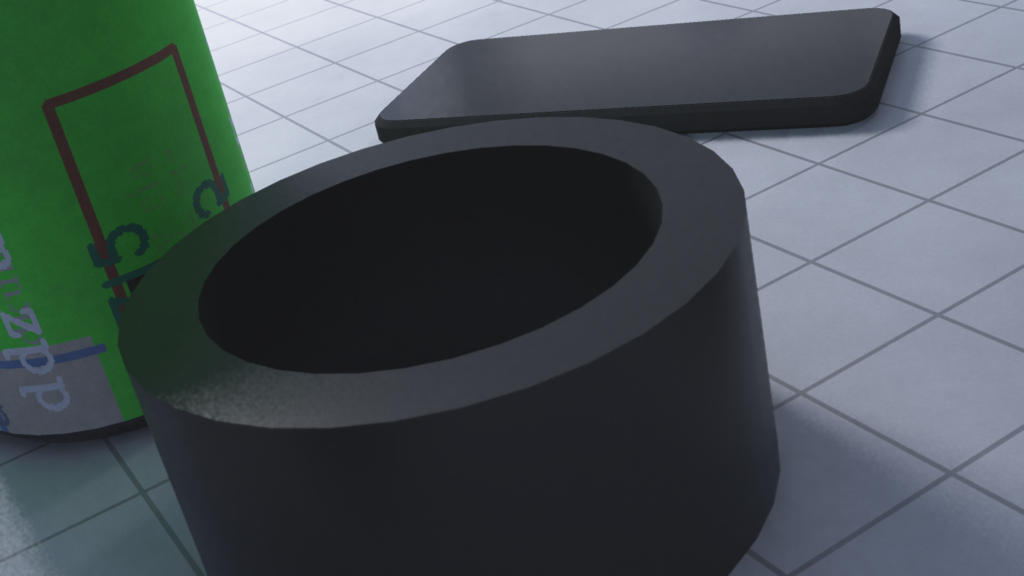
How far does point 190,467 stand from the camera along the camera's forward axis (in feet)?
0.637

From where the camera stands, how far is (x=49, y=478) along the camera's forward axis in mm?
271

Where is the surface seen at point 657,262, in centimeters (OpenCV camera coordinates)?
(2.1, -0.4, 19.6)

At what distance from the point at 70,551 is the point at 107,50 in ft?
0.304

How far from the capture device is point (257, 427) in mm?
178

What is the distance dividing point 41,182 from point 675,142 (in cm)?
11.7

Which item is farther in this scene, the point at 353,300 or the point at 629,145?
the point at 353,300

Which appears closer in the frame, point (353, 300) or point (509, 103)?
point (353, 300)

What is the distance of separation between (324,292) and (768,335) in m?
0.086

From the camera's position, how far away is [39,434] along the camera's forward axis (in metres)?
0.277

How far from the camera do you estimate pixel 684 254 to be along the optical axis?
0.196 metres

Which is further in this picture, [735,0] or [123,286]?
[735,0]

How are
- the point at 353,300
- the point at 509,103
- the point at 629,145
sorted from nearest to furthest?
the point at 629,145 < the point at 353,300 < the point at 509,103

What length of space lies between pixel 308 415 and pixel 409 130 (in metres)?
0.219

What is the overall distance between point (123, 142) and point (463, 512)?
0.116m

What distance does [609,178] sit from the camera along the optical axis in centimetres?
23.7

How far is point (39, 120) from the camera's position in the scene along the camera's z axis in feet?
0.807

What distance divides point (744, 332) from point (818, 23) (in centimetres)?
21.4

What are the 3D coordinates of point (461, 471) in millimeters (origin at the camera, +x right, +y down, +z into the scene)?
(-7, 24, 177)

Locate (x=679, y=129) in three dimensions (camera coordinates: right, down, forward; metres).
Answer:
(0.044, -0.042, 0.358)

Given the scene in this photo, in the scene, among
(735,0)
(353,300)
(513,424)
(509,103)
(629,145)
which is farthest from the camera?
(735,0)

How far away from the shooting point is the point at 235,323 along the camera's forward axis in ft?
0.762

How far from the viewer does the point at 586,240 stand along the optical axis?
0.819 ft
